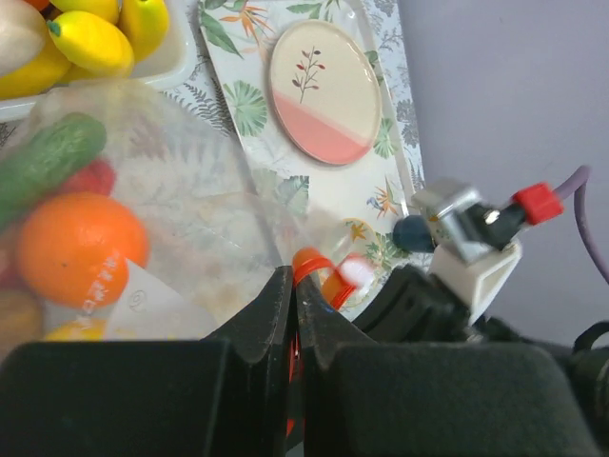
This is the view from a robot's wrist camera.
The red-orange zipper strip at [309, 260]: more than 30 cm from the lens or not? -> no
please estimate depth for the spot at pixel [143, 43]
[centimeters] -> approx. 29.1 cm
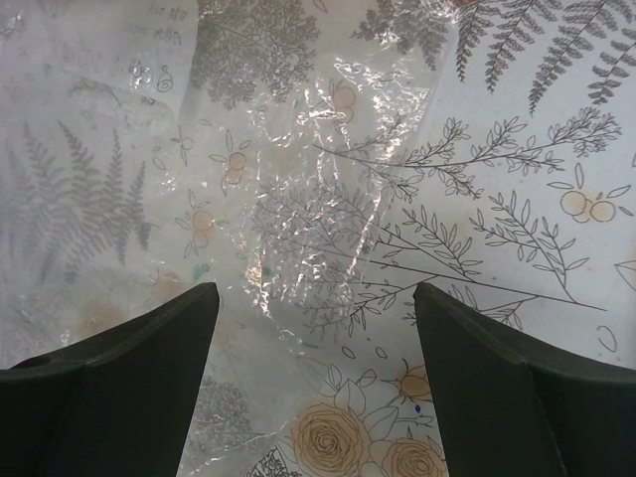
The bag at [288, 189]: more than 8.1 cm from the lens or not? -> yes
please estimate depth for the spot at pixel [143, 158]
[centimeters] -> approx. 21.5 cm
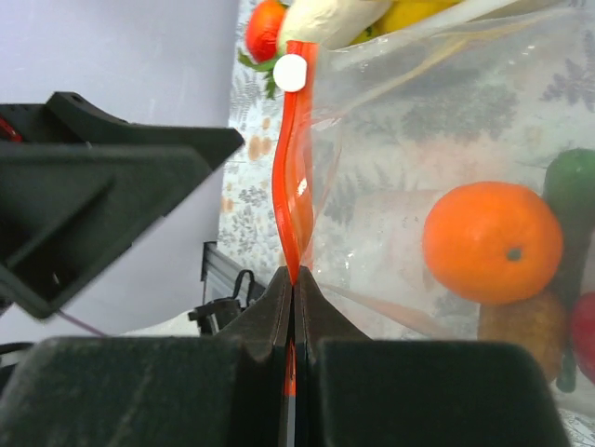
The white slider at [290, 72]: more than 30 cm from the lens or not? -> no
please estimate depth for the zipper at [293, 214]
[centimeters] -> approx. 13.8 cm
